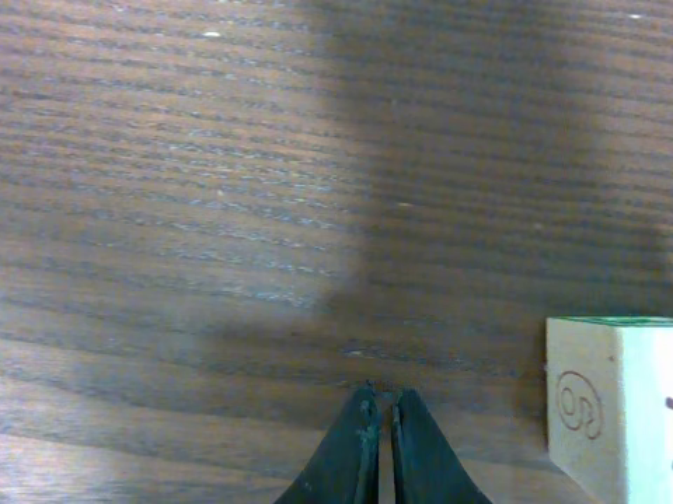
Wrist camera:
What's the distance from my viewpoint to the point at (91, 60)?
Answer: The point at (91, 60) lies at roughly 10.5 cm from the camera.
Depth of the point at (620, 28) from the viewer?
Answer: The point at (620, 28) has a depth from the camera of 10.2 cm.
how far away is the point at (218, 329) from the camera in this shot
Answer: The z-distance from the camera to the point at (218, 329) is 9.9 cm.
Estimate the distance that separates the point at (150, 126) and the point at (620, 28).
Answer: Measured in 3D, the distance from the point at (150, 126) to the point at (620, 28) is 11.1 cm.
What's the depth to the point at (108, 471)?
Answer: The range from the camera to the point at (108, 471) is 9.8 cm.
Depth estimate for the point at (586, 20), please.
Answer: From the viewpoint of this photo, the point at (586, 20) is 10.2 cm away.
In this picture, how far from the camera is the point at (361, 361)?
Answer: The distance from the camera to the point at (361, 361) is 9.8 cm.
